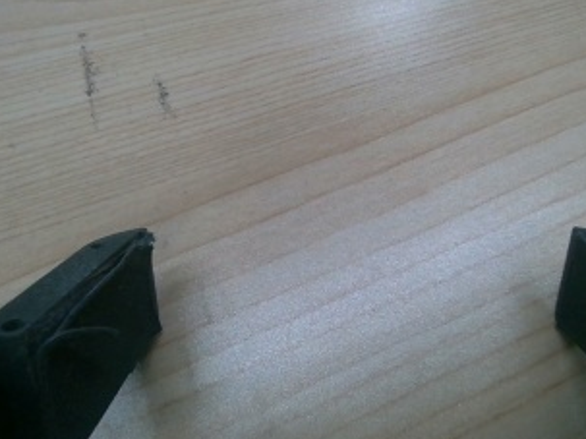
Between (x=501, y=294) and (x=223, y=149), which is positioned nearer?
(x=501, y=294)

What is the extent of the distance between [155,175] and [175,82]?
0.112 ft

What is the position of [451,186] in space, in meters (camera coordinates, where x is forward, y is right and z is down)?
(0.113, 0.043, -0.009)

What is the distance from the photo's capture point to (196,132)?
0.124 m

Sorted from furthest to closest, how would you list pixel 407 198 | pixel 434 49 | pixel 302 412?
pixel 434 49
pixel 407 198
pixel 302 412

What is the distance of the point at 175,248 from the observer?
4.26 inches

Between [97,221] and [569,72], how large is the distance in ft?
0.486

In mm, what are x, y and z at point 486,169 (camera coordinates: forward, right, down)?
(115, 54, -14)

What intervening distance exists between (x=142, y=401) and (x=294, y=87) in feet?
0.312

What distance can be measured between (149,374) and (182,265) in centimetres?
2.6

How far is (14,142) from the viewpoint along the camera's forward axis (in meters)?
0.126

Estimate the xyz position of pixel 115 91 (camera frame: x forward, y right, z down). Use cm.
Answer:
(13.3, -5.5, -4.0)

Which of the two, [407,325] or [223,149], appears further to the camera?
[223,149]

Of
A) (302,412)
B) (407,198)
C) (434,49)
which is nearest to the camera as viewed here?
(302,412)

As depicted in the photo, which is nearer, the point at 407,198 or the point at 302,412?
the point at 302,412

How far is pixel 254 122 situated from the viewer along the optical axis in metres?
0.125

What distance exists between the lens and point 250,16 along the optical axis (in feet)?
0.477

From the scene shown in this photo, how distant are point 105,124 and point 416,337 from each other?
0.106 meters

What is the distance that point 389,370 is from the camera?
0.093 metres

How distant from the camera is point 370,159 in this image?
0.386ft

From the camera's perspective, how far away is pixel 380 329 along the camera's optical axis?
0.097 m

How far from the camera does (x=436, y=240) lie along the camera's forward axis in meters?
0.106

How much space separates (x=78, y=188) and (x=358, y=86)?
8.7 cm
